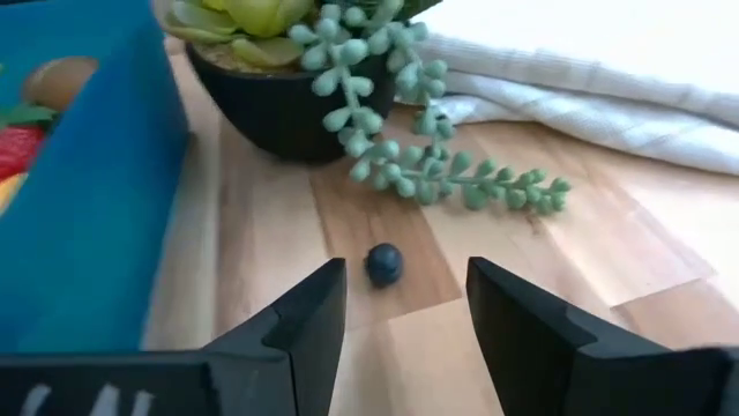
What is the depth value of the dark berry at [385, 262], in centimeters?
13.4 cm.
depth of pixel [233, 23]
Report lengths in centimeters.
14.1 cm.
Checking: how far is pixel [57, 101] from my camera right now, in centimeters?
15.3 cm.
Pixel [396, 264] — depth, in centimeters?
13.5 cm.
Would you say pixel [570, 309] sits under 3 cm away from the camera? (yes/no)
No.
